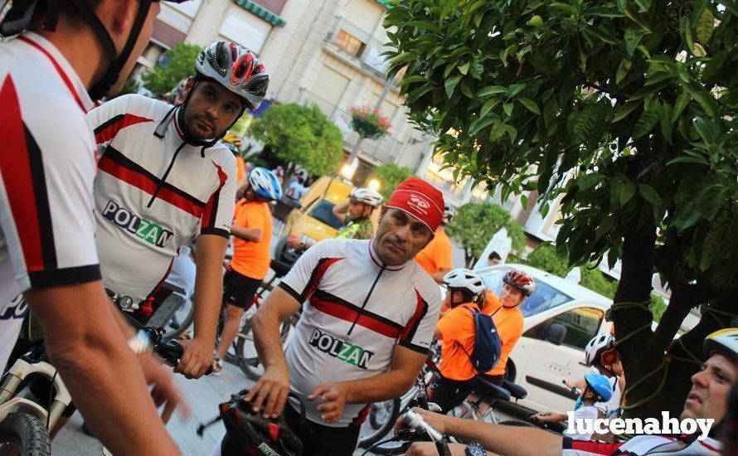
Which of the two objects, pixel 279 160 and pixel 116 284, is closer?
pixel 116 284

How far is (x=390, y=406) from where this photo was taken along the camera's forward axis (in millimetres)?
7266

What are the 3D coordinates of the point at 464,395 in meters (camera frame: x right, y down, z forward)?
(0.96, 1.68, 7.29)

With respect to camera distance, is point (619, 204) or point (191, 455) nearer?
point (619, 204)

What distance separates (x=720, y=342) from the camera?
2861mm

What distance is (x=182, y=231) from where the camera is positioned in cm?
345

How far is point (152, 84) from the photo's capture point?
3325cm

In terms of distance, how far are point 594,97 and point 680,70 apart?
1.96 ft

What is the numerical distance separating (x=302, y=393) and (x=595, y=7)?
6.82ft

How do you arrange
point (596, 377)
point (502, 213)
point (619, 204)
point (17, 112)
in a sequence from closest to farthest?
point (17, 112) < point (619, 204) < point (596, 377) < point (502, 213)

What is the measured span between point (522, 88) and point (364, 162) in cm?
4048

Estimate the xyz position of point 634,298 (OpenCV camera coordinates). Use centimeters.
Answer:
(151, 40, 411)

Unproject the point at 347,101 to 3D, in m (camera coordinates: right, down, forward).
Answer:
(-1.25, -7.21, 41.25)

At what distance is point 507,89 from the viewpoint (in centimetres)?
329

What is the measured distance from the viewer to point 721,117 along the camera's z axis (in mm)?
3109

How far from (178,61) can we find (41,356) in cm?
3103

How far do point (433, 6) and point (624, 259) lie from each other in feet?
5.74

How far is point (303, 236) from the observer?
13.2m

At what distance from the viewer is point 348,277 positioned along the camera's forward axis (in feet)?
11.0

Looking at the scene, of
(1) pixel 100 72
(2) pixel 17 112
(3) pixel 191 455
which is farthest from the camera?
(3) pixel 191 455

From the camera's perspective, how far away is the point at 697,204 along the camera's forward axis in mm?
2824

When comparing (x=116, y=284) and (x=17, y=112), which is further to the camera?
(x=116, y=284)

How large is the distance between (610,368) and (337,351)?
395 cm
